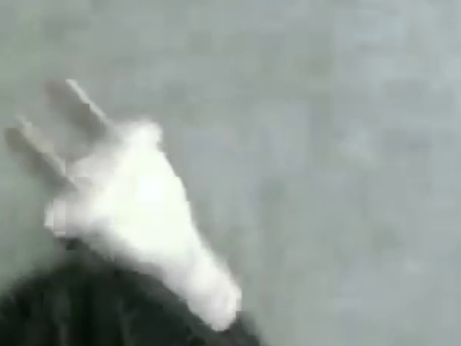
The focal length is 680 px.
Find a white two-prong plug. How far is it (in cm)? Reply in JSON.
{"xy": [123, 192], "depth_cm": 11.0}
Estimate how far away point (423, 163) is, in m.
0.154
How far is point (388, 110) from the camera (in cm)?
14.9
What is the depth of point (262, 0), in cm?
13.3
